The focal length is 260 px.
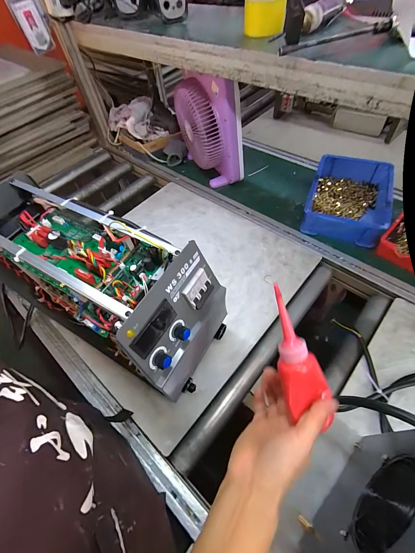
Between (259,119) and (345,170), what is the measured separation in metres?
0.562

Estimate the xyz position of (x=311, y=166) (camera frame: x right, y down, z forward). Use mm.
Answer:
(382, -403, 947)

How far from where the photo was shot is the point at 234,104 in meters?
0.675

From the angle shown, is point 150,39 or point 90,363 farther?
point 150,39

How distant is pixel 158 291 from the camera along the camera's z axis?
343mm

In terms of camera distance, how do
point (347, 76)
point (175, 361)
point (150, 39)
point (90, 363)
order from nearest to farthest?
point (175, 361) < point (347, 76) < point (90, 363) < point (150, 39)

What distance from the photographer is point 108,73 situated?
1.392 metres

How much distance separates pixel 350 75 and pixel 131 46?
61.8cm

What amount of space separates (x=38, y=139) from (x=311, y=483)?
1351mm

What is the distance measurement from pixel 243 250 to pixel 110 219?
1.392 ft

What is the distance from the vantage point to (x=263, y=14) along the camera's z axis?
0.549 m

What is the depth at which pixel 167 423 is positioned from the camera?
517 millimetres

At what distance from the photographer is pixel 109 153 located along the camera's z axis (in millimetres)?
1165

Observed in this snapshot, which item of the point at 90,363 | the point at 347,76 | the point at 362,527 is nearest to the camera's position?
the point at 362,527

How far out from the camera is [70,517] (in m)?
0.176

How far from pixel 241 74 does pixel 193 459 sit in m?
0.810

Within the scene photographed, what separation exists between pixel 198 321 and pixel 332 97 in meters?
0.488

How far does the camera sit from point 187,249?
1.231 ft

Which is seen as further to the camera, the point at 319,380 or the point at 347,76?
the point at 347,76

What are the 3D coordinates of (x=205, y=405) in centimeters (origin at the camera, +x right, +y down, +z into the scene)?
(-0.5, 26.5, 52.8)

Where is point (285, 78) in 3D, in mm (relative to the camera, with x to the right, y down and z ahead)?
(156, -396, 514)

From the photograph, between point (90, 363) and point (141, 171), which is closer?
point (90, 363)

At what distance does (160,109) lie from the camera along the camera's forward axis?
103.8 centimetres
